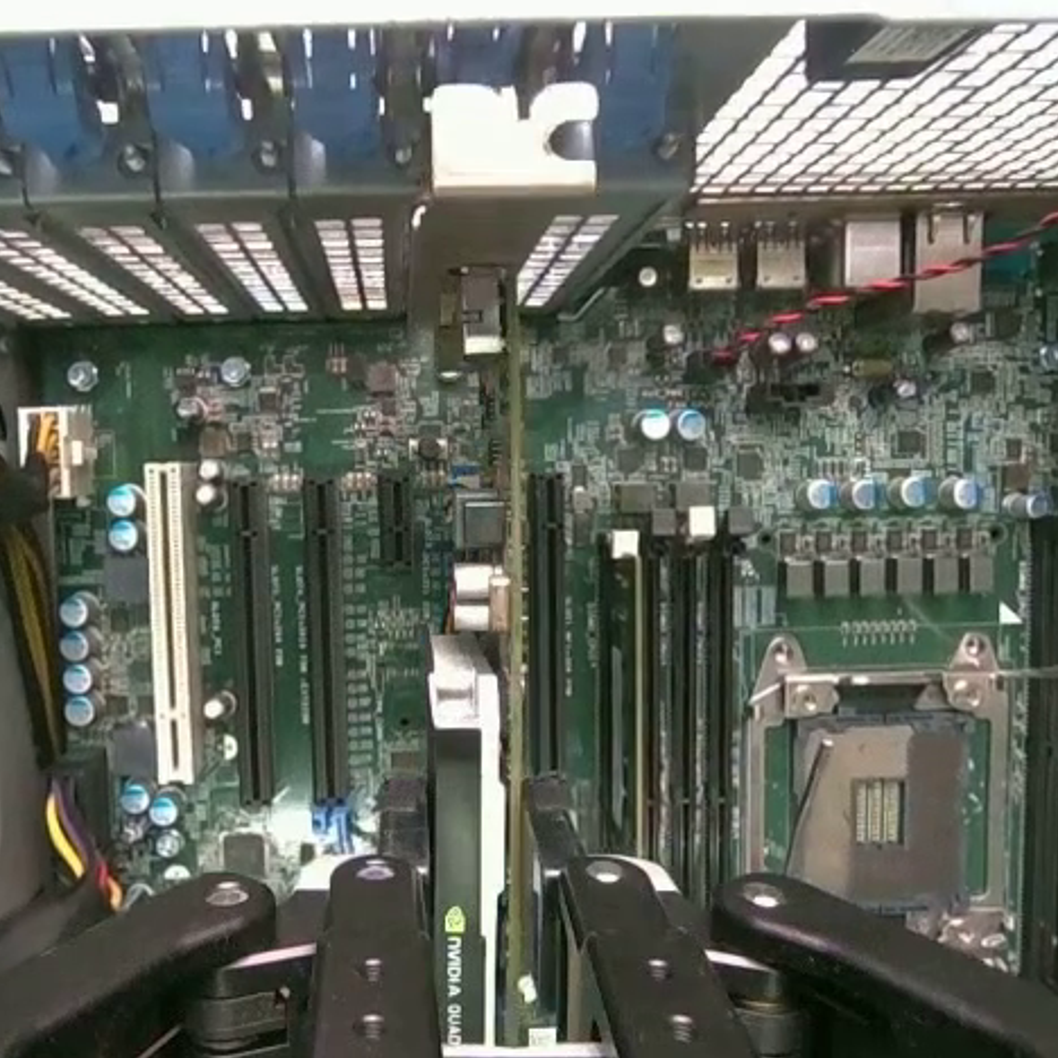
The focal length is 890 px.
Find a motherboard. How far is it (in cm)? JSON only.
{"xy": [774, 591], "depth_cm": 25.2}
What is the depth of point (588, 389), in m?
0.248
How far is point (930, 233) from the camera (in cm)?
21.7
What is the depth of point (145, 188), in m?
0.137
